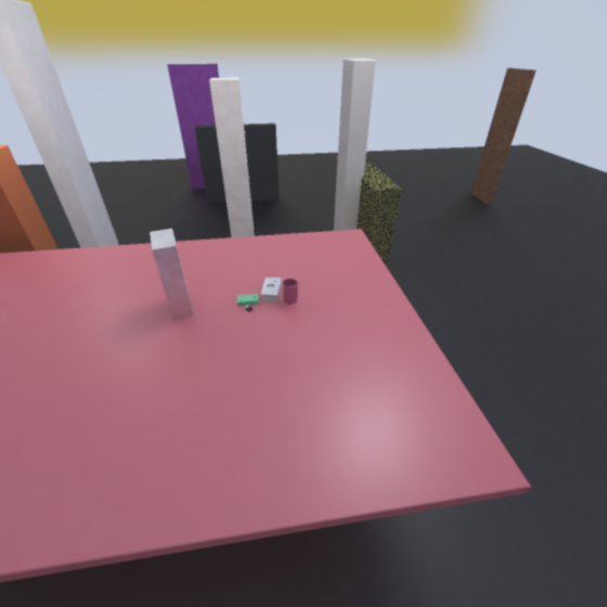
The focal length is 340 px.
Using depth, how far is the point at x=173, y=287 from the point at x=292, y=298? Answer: 35.9 cm
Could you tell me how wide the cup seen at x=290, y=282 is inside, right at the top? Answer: 4.7 cm
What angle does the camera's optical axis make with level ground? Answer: 37 deg
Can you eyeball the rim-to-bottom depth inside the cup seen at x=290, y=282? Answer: 6.3 cm
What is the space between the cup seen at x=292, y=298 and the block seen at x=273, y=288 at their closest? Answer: 1.6 cm
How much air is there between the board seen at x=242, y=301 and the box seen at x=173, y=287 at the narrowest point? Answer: 14.0 cm
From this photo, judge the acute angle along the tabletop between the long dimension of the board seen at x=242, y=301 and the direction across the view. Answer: 8 deg
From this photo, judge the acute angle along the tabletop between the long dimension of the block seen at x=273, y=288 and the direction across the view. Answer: 86 deg
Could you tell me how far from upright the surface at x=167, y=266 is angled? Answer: 0 deg
